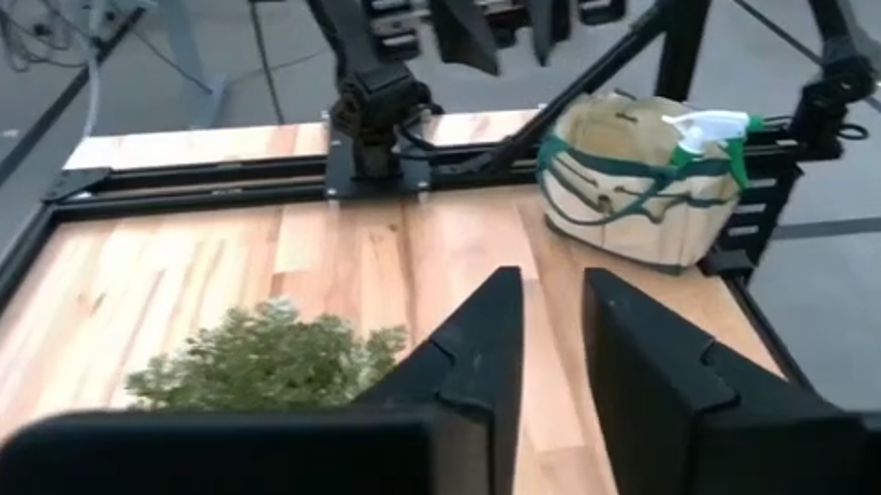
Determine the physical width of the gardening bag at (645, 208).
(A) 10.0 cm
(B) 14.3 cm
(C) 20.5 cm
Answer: C
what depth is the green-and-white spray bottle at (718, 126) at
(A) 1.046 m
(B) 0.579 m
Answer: B
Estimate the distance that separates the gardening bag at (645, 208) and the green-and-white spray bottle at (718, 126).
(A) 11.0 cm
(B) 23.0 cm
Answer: A
